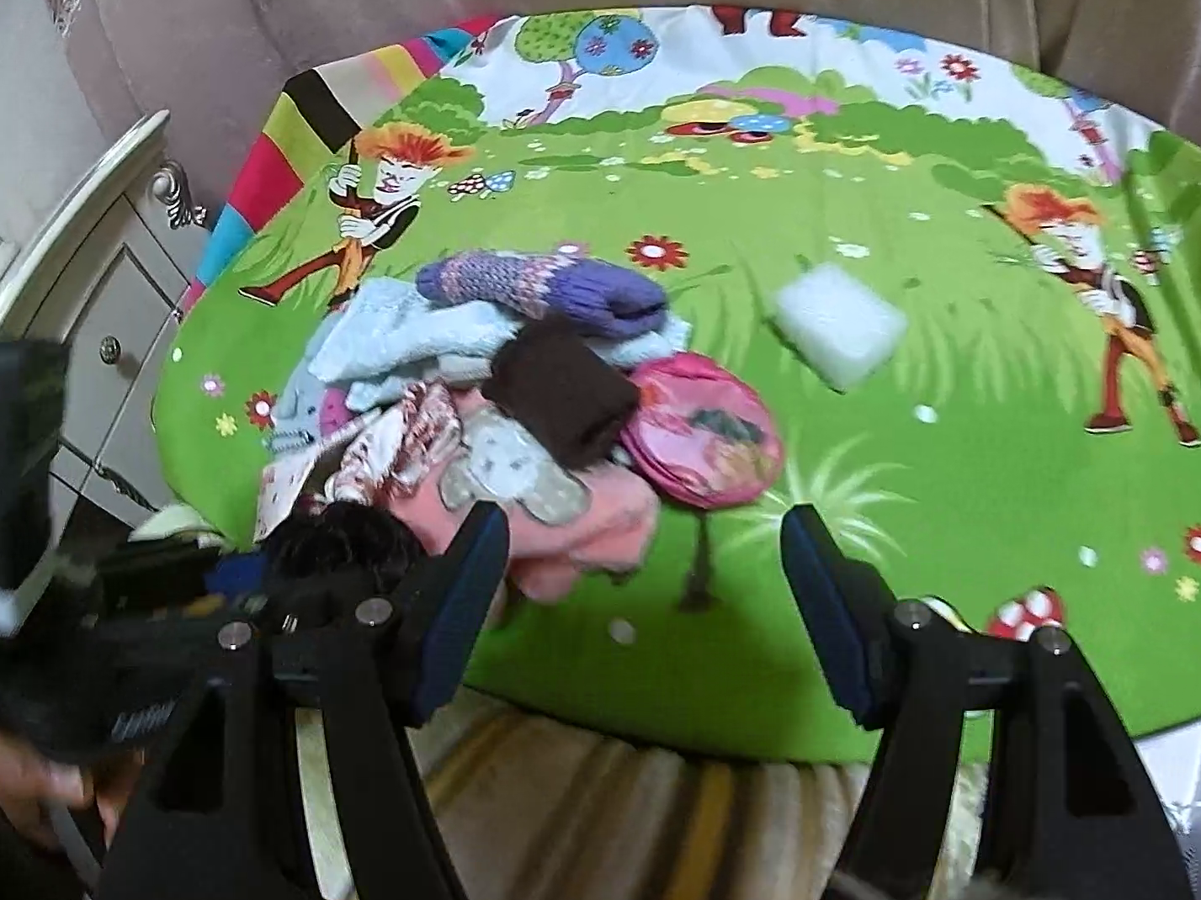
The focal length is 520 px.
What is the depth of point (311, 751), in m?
0.117
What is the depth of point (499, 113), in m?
0.505
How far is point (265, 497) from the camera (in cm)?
19.5
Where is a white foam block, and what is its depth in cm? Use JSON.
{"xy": [841, 325], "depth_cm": 24.2}
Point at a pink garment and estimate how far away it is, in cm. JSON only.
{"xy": [587, 532], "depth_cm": 17.6}
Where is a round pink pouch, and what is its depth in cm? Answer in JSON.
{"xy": [706, 439], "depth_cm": 20.5}
